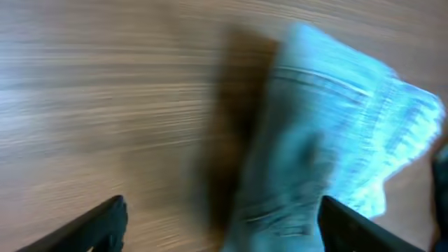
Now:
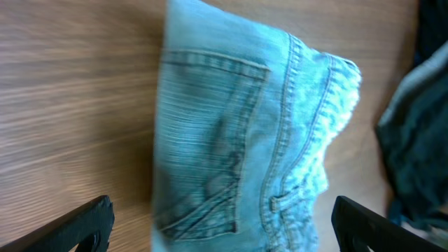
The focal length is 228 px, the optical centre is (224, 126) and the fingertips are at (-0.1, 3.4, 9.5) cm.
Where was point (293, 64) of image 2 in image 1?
[382, 91]
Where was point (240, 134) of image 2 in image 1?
[331, 147]
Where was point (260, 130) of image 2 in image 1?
[346, 147]
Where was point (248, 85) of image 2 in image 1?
[346, 106]
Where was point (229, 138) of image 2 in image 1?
[322, 150]
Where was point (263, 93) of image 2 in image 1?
[355, 114]
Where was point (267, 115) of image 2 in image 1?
[354, 134]
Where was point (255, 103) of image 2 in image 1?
[348, 122]
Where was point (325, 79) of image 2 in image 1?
[405, 108]
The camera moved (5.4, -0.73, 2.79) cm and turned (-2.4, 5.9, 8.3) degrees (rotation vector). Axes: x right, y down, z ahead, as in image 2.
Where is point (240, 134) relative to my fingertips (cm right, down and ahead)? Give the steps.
Match in image 1: (331, 147)
Lens distortion: small
With the camera's turn undone = (331, 147) rotated by (2.4, -5.9, -8.3) degrees = (305, 123)
Parallax in x = 305 - 240 = 65 px
Pixels from centre = 305 - 224 = 81 px
Depth = (focal length × move right - pixels from centre × move ahead) / parallax = (228 × 5.4 - 81 × 2.79) / 65 = (1231.2 - 225.99) / 65 = 1005.21 / 65 = 15.5 cm
Right of the camera = (x - centre x) × depth / focal length = (240 - 224) × 15.5 / 228 = 1.1 cm
Down from the camera = (y - centre y) × depth / focal length = (134 - 126) × 15.5 / 228 = 0.5 cm
Offset = (right, down, depth) - fingertips = (1.1, 0.5, 15.5) - (-0.1, 3.4, 9.5) = (1.2, -2.9, 6.0) cm
Between the fingers? no
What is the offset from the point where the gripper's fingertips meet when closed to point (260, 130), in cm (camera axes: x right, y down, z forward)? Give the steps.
Match in image 1: (346, 147)
Lens distortion: small
With the camera's turn undone = (346, 147) rotated by (2.4, -5.9, -8.3) degrees = (318, 121)
Parallax in x = 318 - 260 = 58 px
Pixels from centre = 318 - 224 = 94 px
Depth = (focal length × move right - pixels from centre × move ahead) / parallax = (228 × 5.4 - 94 × 2.79) / 58 = (1231.2 - 262.26) / 58 = 968.94 / 58 = 16.7 cm
Right of the camera = (x - centre x) × depth / focal length = (260 - 224) × 16.7 / 228 = 2.6 cm
Down from the camera = (y - centre y) × depth / focal length = (130 - 126) × 16.7 / 228 = 0.3 cm
Offset = (right, down, depth) - fingertips = (2.6, 0.3, 16.7) - (-0.1, 3.4, 9.5) = (2.7, -3.1, 7.2) cm
Between the fingers? no
